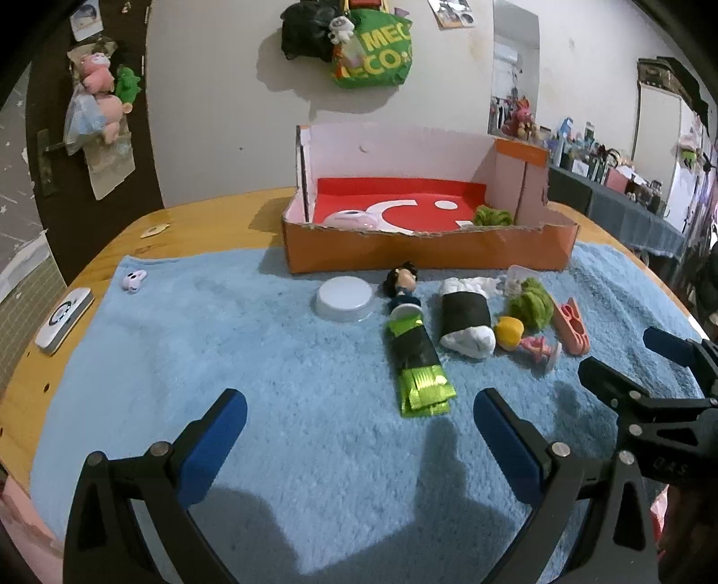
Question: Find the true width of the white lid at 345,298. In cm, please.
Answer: ~3.7 cm

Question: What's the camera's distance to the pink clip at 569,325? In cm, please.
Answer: ~15.4 cm

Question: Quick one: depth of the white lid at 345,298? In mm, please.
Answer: ~179 mm

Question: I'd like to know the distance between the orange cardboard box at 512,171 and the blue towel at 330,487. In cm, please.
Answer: ~39.7 cm

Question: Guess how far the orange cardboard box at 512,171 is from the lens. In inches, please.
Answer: ~11.7 in

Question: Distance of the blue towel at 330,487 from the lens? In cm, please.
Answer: ~10.0 cm

